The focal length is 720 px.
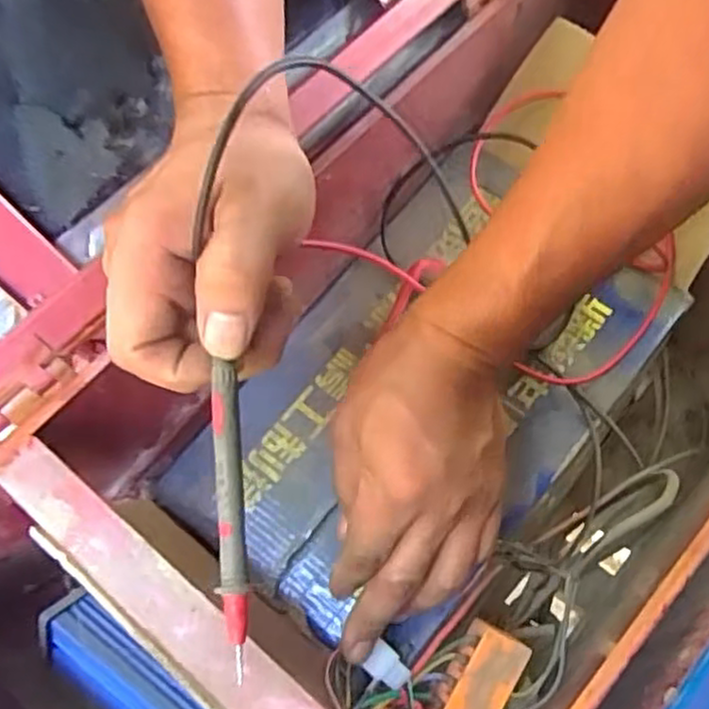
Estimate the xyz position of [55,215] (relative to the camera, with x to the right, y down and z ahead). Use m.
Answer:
(-0.136, -0.060, 0.364)

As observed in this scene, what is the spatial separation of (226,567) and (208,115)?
18.2 cm

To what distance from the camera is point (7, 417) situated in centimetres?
34.4

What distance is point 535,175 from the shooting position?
31.0 centimetres

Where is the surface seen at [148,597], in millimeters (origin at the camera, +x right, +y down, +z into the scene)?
(-85, 104, 301)

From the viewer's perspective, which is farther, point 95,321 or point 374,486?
point 95,321

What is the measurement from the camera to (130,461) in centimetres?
43.1

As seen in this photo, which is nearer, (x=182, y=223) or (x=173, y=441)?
(x=182, y=223)

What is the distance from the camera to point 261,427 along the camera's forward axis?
45.3cm

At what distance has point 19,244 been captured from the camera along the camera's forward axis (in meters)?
0.359

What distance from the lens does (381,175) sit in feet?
1.537

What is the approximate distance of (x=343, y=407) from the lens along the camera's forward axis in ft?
1.162

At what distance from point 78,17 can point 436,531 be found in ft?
0.932

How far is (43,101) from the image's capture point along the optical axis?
36.1 centimetres

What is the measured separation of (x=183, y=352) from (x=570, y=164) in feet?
0.559

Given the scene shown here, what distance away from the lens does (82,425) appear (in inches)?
15.36

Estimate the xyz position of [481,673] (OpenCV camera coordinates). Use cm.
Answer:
(7.3, 18.5, 38.7)

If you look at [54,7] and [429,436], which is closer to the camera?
[429,436]

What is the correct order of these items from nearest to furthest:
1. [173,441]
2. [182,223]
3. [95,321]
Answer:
[182,223]
[95,321]
[173,441]

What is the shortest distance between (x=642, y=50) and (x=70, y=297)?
0.867ft

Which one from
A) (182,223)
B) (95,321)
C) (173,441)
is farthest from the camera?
(173,441)

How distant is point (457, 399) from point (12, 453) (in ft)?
0.666

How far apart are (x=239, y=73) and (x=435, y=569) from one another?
0.787ft
